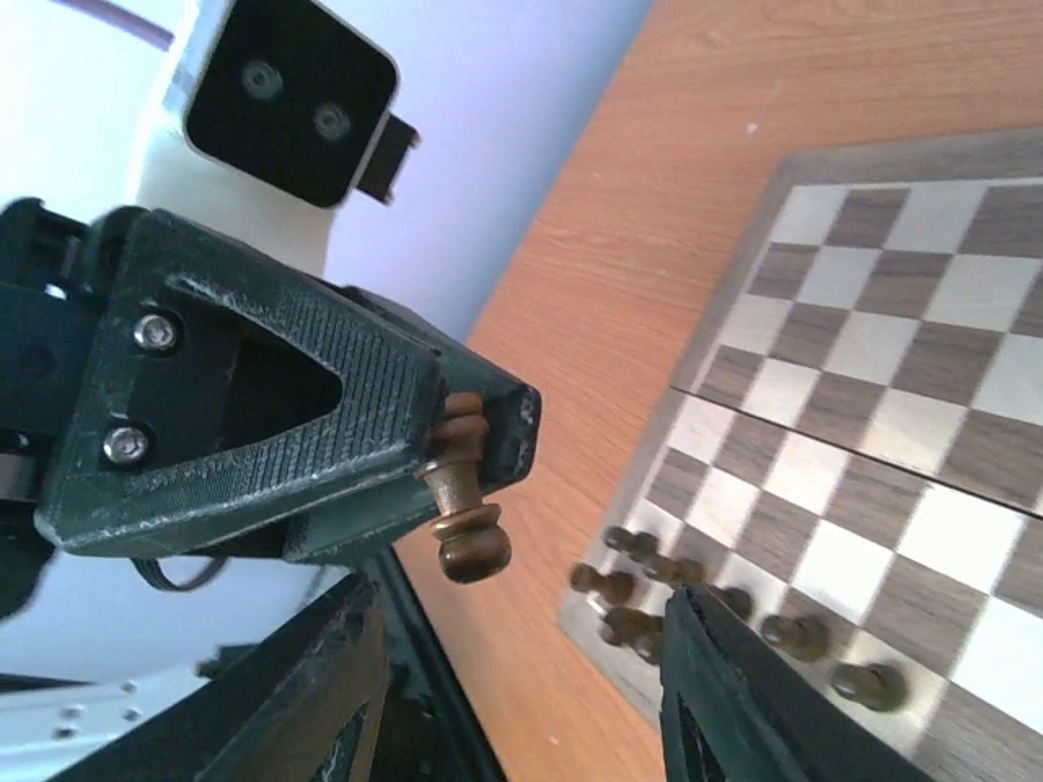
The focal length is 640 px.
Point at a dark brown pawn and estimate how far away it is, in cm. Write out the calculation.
Position in the image: (874, 685)
Edges: (869, 665), (869, 707)
Size in pixels = 707 - 665 = 42 px
True size ≈ 1.3 cm
Distance from the camera = focal length × true size / size in pixels = 640 × 1.3 / 42 = 19.8 cm
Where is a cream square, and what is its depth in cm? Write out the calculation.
Position in the image: (962, 536)
Edges: (944, 572), (978, 498)
Size in pixels = √((978 - 944)² + (572 - 498)²) = 81 px
True size ≈ 2.7 cm
Distance from the camera = focal length × true size / size in pixels = 640 × 2.7 / 81 = 21.3 cm
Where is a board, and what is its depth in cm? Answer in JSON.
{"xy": [838, 455], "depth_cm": 25.6}
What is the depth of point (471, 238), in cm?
65.3
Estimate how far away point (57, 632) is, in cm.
60.3
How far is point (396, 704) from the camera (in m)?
0.411
